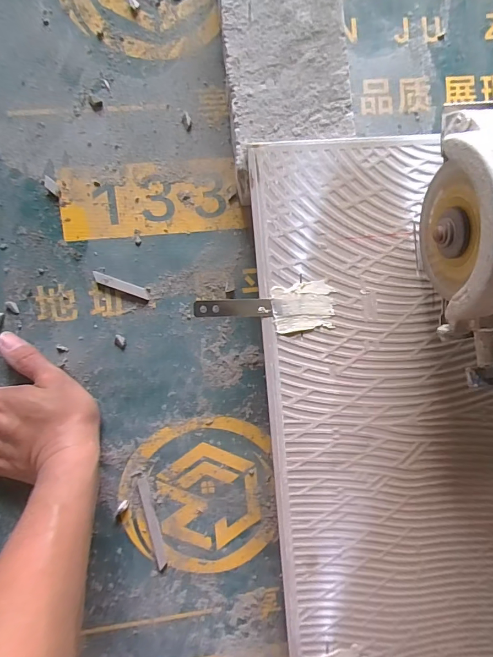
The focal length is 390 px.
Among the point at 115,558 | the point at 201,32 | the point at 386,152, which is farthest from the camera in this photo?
the point at 115,558

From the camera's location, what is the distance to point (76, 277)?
367 millimetres

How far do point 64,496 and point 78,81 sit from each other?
1.135 ft

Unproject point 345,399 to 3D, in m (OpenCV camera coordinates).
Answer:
(0.086, 0.061, 0.333)

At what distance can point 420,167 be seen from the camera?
12.53 inches

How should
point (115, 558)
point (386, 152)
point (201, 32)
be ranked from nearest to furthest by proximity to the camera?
point (386, 152) < point (201, 32) < point (115, 558)

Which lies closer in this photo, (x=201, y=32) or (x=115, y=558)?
(x=201, y=32)

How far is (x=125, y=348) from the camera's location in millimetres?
373

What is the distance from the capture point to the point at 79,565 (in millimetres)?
279

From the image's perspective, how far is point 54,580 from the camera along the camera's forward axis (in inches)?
10.07

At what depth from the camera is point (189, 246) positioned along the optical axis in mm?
371

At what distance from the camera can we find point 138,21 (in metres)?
0.349

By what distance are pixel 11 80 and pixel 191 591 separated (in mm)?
504

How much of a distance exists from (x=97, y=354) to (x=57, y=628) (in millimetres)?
206

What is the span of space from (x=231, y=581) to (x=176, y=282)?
30.4 centimetres

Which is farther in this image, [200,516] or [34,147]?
[200,516]

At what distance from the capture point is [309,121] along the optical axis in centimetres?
32.1

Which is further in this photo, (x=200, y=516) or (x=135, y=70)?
(x=200, y=516)

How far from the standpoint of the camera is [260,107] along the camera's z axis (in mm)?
319

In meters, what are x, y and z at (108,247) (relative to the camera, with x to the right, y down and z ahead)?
(-0.126, -0.075, 0.367)

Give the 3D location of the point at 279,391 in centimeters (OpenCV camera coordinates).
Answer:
(2.9, 5.3, 32.9)

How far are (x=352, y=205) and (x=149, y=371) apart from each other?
0.776 feet

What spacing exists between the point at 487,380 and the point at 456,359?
0.219ft
